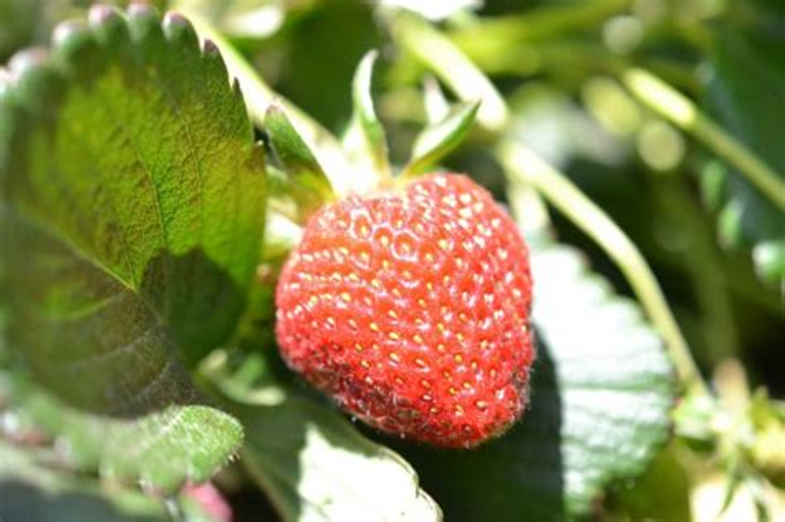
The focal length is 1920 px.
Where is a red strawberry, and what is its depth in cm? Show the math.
Location: (413, 310)
Edges: (333, 204), (502, 430)
Span in the image = sqrt((502 - 333)**2 + (430 - 204)**2) = 282 px
True span ~ 3.1 cm
Depth = focal length * true span / span in the image = 1920 * 3.1 / 282 = 21.1 cm
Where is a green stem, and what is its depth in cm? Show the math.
Location: (549, 183)
Edges: (406, 17), (707, 391)
Span in the image = sqrt((707 - 406)**2 + (391 - 17)**2) = 480 px
True span ~ 6.7 cm
Depth = focal length * true span / span in the image = 1920 * 6.7 / 480 = 26.8 cm
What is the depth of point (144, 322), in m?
0.203
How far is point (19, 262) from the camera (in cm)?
17.9
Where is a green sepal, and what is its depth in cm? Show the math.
Location: (366, 121)
Edges: (363, 57), (380, 178)
Span in the image = sqrt((380 - 363)**2 + (178 - 57)**2) = 122 px
True span ~ 1.4 cm
Depth = focal length * true span / span in the image = 1920 * 1.4 / 122 = 22.0 cm
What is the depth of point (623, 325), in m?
0.239
